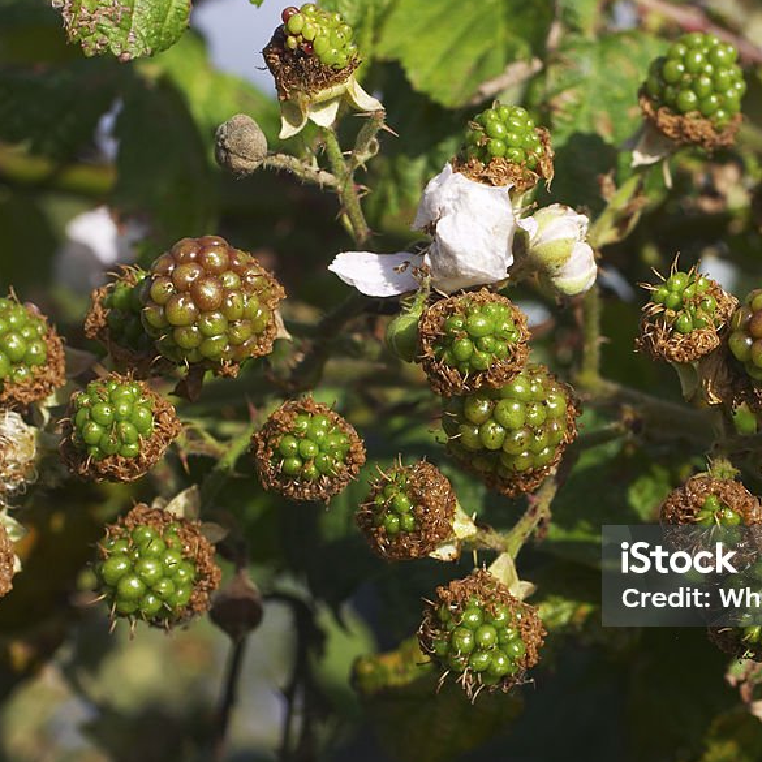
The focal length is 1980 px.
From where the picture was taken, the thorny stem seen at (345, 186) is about 0.225 m away.
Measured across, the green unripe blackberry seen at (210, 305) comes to 0.015 m.
